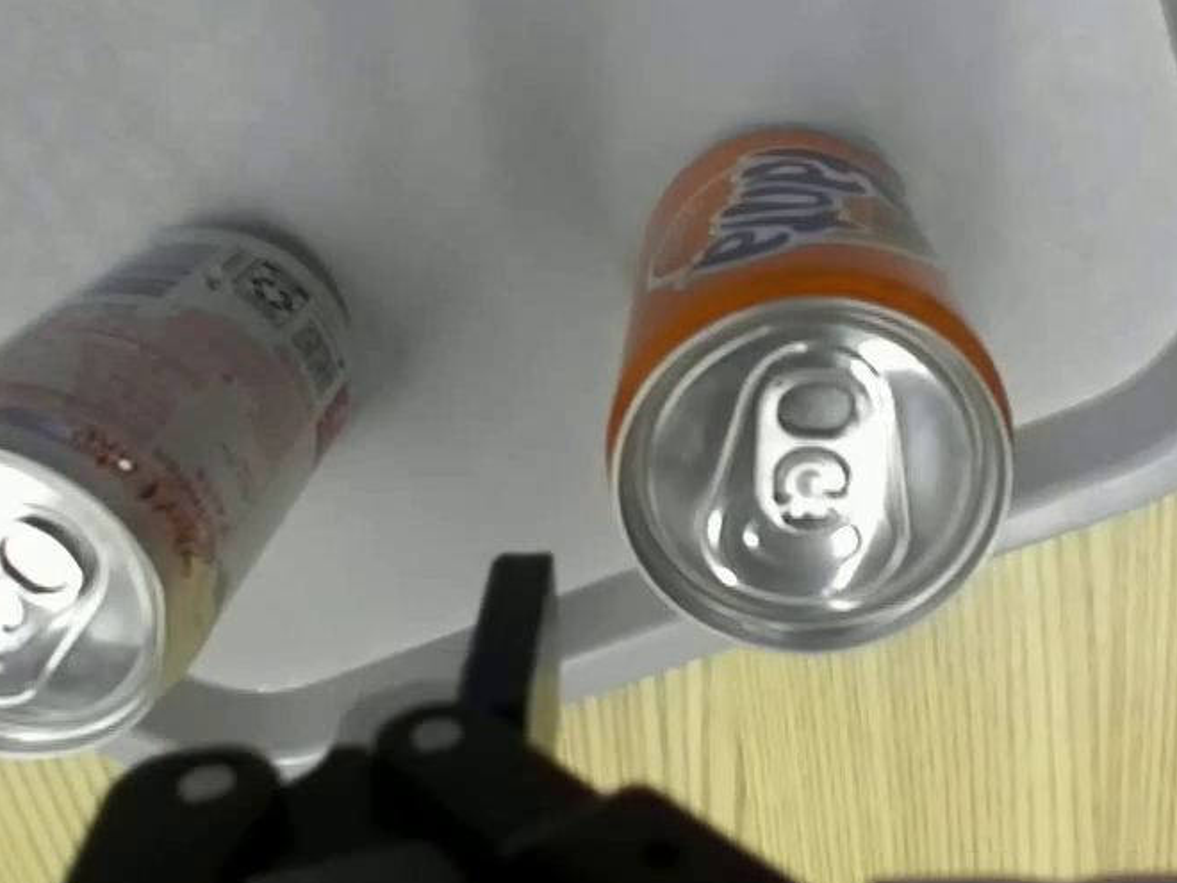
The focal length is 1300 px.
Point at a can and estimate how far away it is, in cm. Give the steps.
Position in the image: (814, 429)
Edges: (612, 486), (957, 310)
Size in pixels = sqrt((957 - 612)^2 + (486 - 310)^2) = 387 px
True size: about 5.1 cm
Distance from the camera = focal length * true size / size in pixels = 1300 * 5.1 / 387 = 17.1 cm
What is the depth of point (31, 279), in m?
0.278
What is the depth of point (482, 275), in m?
0.273
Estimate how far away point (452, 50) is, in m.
0.254
